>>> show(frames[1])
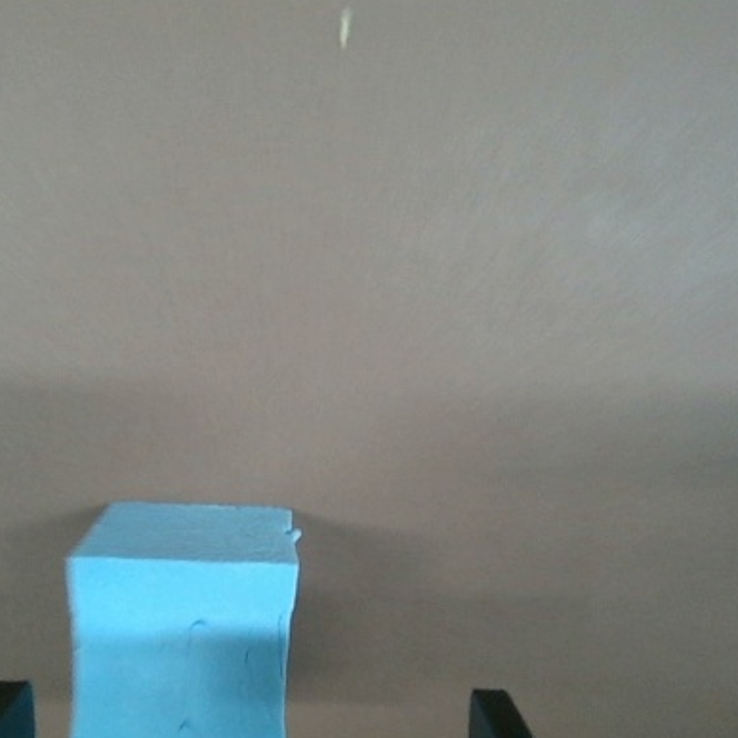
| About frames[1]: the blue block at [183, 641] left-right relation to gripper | Left |
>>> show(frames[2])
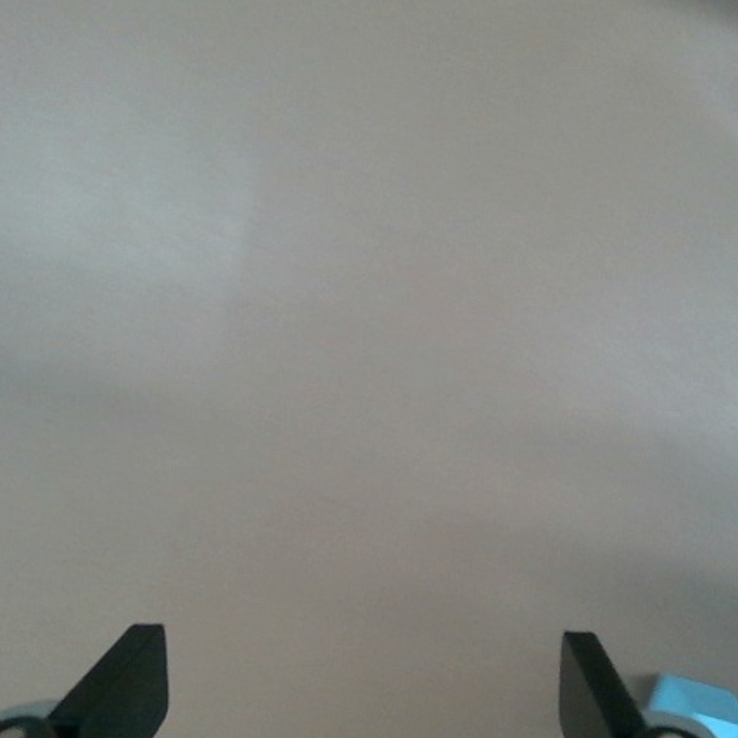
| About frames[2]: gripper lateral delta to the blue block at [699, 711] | Right 23.0 cm |
